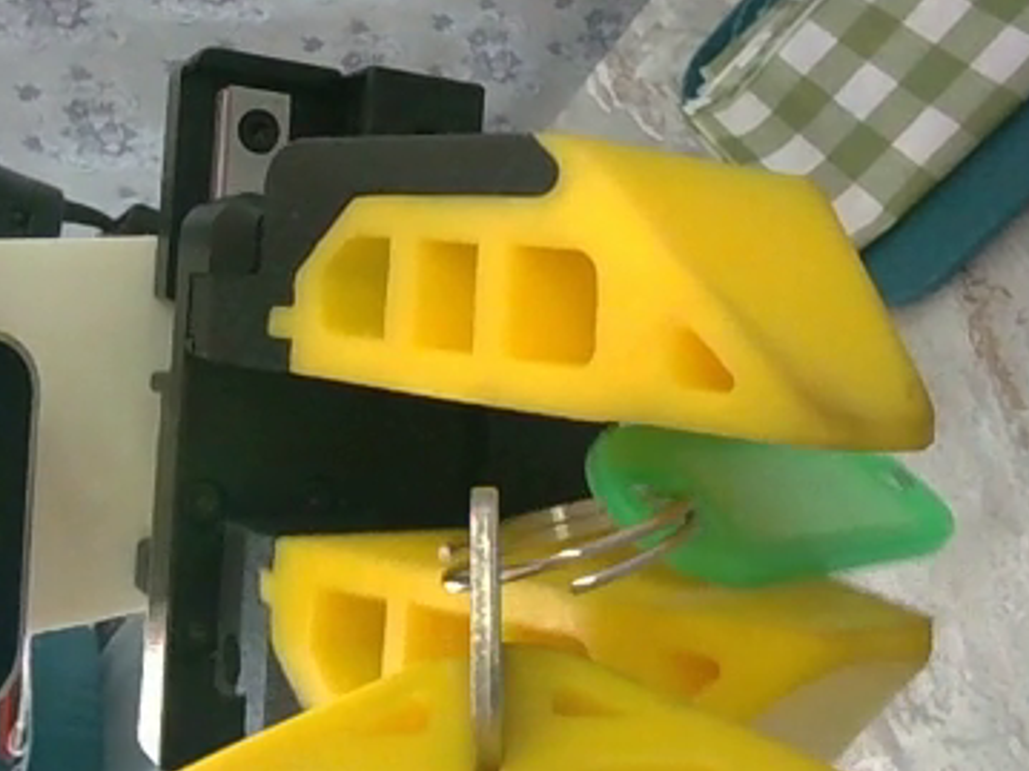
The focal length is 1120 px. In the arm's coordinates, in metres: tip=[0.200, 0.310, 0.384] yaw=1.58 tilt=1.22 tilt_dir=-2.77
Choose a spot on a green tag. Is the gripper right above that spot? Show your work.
Green tag: pixel (792, 517)
Going straight down, the gripper lands: right of the image
Error right in the image ≈ 0.019 m (measured parallel to the ground, though from here the point appears left of the landing spot)
Error up in the image ≈ 0.018 m
Image right, in the arm's axes = (cos(yaw), sin(yaw)) = (cos(1.58), sin(1.58)) = (-0.009, 1.000)
Image up, in the arm's axes = (-sin(yaw), cos(yaw)) = (-1.000, -0.009)
Move = error right · image right + error up · image up = 0.019 · (-0.009, 1.000) + 0.018 · (-1.000, -0.009) = (-0.018, 0.019) m
Target = tip + move = (0.200, 0.310) + (-0.018, 0.019) = (0.182, 0.329) m
Length of the move = √((-0.018)² + 0.019²) = 0.026 m
Lined up (within 0.02 m)? 0.026 ≥ 0.02, so no
